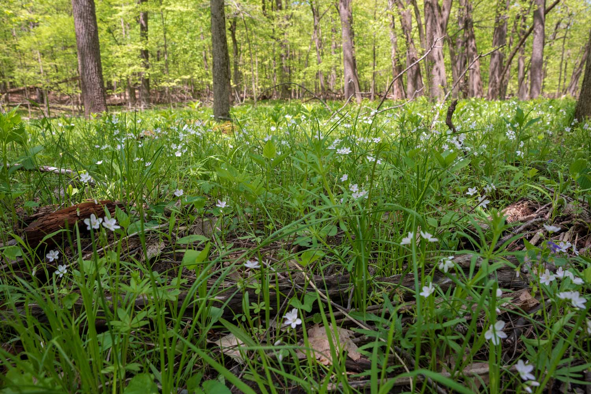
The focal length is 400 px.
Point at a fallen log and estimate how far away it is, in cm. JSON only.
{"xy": [282, 290], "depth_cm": 52.8}
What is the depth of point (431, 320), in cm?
42.8
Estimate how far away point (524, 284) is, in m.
0.528
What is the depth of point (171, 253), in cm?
62.4
